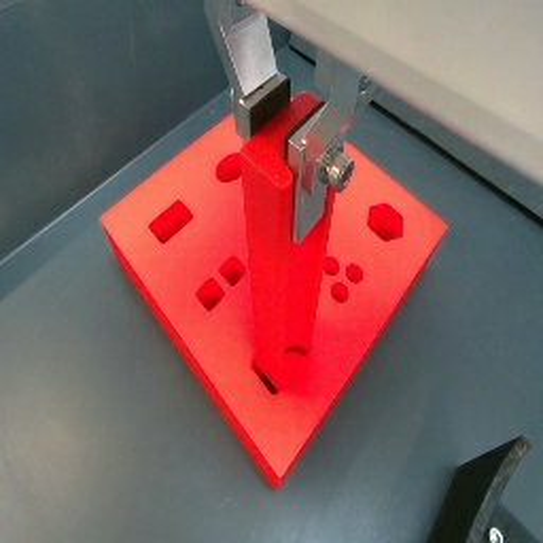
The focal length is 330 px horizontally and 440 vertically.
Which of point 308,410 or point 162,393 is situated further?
point 162,393

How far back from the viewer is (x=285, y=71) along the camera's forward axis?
0.488m

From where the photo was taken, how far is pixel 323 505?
0.249m

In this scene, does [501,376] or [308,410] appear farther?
[501,376]

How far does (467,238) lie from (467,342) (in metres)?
0.099

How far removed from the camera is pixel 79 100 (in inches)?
13.29

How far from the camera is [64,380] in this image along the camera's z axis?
283mm

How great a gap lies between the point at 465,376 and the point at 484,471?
0.296 feet

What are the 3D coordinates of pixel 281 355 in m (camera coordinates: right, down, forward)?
(0.010, 0.039, 0.204)

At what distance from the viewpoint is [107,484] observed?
0.250m

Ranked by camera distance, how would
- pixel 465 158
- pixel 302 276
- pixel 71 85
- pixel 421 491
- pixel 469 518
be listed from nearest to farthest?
pixel 302 276, pixel 469 518, pixel 421 491, pixel 71 85, pixel 465 158

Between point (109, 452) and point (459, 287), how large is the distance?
343 mm

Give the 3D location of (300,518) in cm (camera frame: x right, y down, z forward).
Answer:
(2.6, 13.8, 24.4)

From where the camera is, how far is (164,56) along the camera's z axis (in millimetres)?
386

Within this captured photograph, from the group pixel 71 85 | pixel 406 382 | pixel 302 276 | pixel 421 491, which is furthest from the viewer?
pixel 71 85

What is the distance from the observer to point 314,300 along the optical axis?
200 mm

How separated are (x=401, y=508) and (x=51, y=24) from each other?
43.2 cm

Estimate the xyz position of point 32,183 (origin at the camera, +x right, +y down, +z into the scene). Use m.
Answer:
(-0.235, -0.067, 0.332)

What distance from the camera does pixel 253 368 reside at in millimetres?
243

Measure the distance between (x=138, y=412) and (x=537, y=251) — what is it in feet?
1.387

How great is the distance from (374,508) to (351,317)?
0.109 meters

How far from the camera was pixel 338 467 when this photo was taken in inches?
10.25
